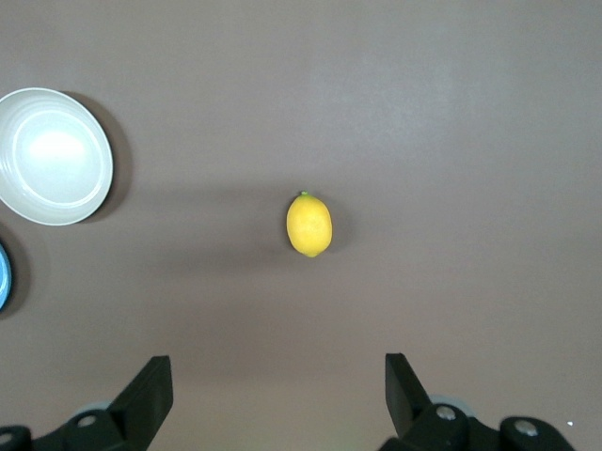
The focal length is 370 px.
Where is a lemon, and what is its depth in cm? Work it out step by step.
Pixel: (308, 216)
Edge pixels: (309, 194), (309, 256)
Size in the image = 256 - 194 = 62 px
Physical size ≈ 8.6 cm
Distance = focal length × physical size / size in the image = 370 × 8.6 / 62 = 51.3 cm
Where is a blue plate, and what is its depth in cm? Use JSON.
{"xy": [5, 265], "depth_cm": 57.4}
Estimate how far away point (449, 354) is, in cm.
58.3
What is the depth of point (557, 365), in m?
0.576
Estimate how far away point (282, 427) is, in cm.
63.1
